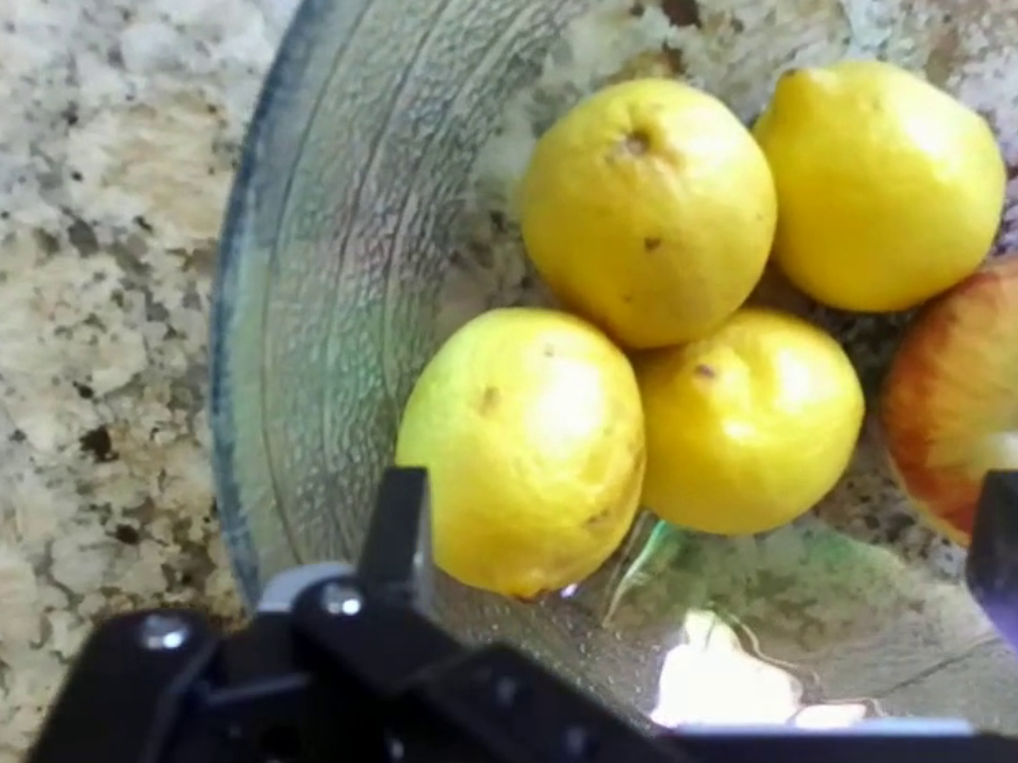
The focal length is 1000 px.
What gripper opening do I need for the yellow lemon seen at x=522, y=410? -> I'd put it at 5.3 centimeters.
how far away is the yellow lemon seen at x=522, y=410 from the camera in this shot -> 20.5 centimeters or so.
